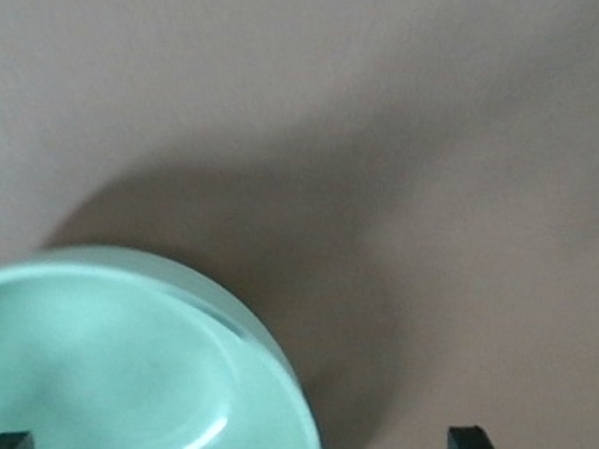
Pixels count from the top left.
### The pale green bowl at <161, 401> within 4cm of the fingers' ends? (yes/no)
no

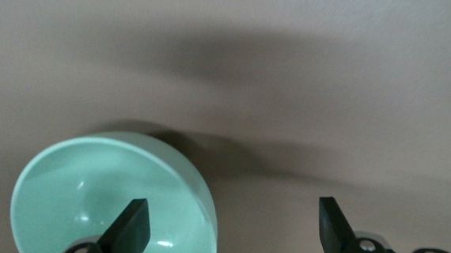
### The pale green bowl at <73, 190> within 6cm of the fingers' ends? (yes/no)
no

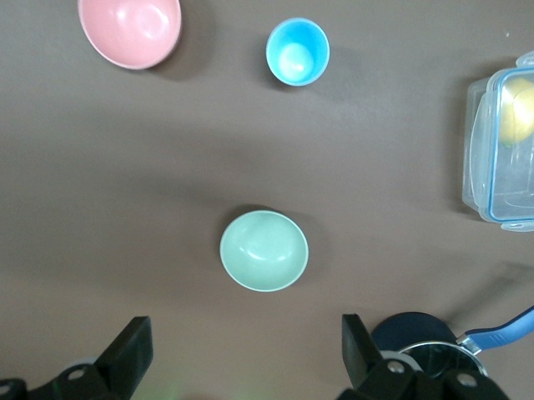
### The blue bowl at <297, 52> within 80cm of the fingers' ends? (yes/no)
yes

